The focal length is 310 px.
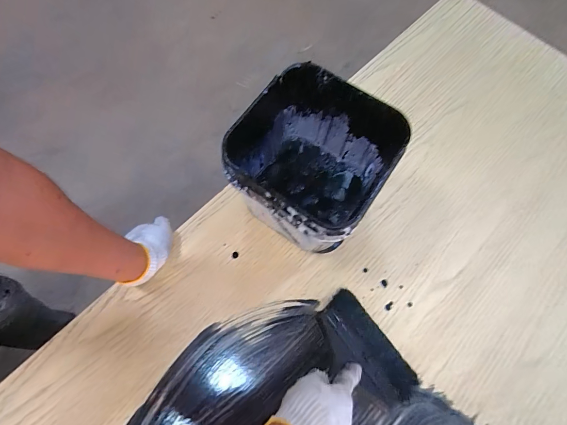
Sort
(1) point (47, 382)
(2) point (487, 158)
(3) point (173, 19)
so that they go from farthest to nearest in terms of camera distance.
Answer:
(3) point (173, 19) → (2) point (487, 158) → (1) point (47, 382)

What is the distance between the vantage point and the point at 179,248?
54.5 cm

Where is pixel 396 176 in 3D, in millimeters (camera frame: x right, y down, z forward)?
(222, -71, 604)

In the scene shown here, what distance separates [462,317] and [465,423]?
154 millimetres

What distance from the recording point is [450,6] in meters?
0.772

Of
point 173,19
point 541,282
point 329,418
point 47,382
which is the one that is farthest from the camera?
point 173,19

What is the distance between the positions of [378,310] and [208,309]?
0.937 feet

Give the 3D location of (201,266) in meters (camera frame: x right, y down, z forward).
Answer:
(-0.144, 0.094, 0.536)

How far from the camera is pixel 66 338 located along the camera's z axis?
0.486 m

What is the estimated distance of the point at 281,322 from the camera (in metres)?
0.510

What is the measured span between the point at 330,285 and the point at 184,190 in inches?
34.65

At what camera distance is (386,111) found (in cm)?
42.9

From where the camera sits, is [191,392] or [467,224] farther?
[467,224]

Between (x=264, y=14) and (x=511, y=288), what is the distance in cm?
105.3

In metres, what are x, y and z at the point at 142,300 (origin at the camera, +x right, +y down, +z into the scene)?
(-0.234, 0.147, 0.509)

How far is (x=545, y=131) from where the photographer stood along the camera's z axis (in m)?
0.656

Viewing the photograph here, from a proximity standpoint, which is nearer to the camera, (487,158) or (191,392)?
(191,392)

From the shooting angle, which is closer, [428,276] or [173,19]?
[428,276]

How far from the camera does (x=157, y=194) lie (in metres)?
1.267

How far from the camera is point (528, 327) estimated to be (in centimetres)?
51.0

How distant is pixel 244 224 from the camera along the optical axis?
559 mm

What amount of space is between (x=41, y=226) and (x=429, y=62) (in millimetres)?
774

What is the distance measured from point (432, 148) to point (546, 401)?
46.8 cm
